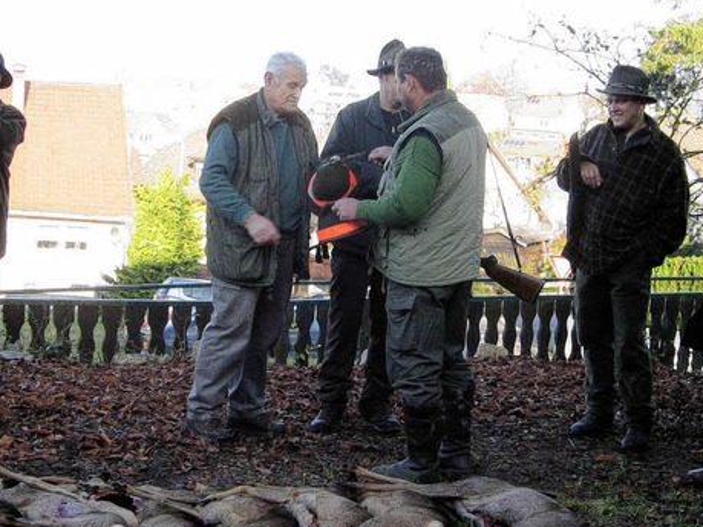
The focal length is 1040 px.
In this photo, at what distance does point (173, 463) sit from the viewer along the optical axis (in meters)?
6.23

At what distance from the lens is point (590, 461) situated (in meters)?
6.75

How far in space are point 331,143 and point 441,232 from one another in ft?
5.95

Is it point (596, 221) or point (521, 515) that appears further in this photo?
point (596, 221)

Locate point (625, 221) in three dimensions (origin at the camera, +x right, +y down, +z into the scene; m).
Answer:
(1.79, -0.27, 6.84)

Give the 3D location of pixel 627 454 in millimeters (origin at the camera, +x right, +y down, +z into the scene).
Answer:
(1820, 1259, 6882)

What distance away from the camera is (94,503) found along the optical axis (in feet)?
13.8

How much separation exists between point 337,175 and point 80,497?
2.82m

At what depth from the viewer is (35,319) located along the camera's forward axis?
1067 cm

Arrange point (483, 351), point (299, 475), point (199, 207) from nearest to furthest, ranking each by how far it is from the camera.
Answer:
1. point (299, 475)
2. point (483, 351)
3. point (199, 207)

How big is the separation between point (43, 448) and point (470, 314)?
6.68 m

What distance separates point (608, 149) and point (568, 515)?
11.2ft

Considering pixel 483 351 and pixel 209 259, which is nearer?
pixel 209 259

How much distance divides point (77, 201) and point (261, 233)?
4272cm

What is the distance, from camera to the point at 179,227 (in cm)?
3662

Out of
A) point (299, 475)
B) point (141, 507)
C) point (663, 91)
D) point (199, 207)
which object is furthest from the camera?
point (199, 207)

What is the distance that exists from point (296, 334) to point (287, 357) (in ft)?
1.82

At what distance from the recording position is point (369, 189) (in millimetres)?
6897

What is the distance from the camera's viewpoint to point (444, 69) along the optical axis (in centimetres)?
584

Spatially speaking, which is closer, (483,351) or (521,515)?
(521,515)

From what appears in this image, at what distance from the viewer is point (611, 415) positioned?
736cm

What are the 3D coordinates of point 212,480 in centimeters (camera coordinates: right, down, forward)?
(-80, 124, 592)

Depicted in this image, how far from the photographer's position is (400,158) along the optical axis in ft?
18.9
